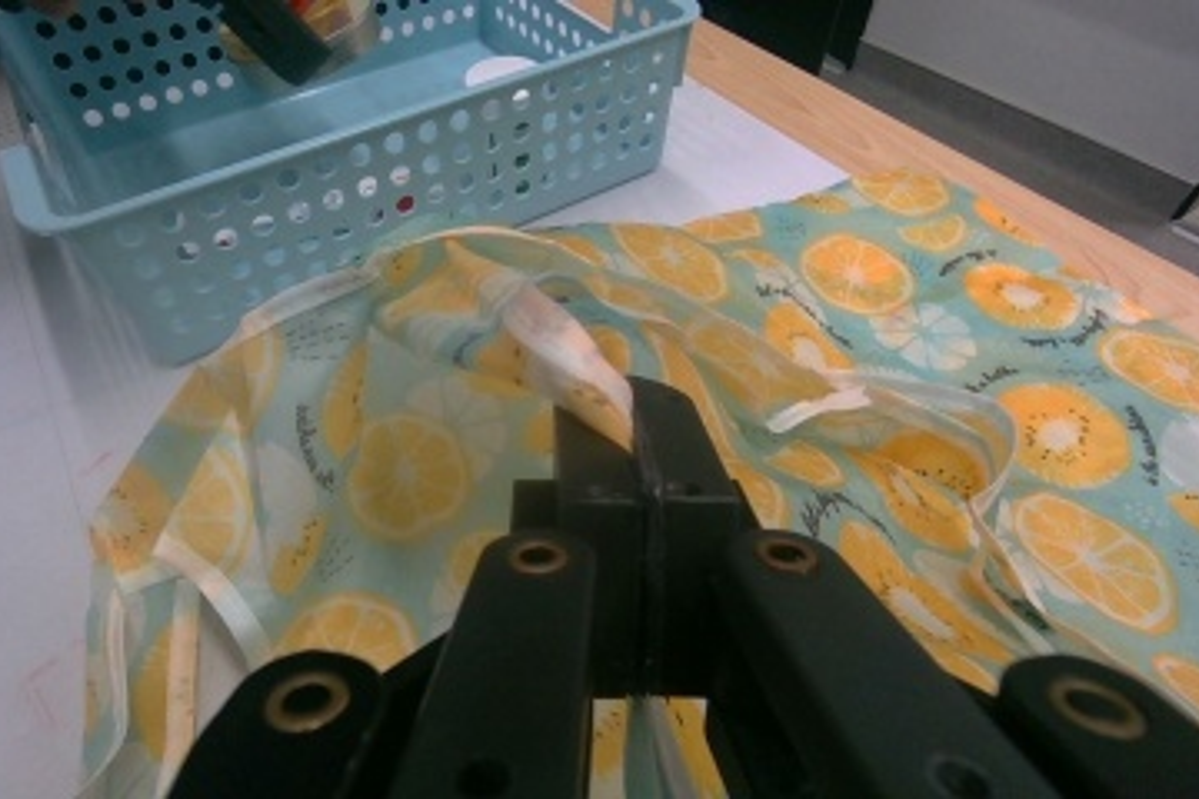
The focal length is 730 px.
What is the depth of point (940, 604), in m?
0.229
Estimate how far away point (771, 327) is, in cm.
30.0
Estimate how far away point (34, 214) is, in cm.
24.6
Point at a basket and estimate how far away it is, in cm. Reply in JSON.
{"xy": [218, 181], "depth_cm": 26.0}
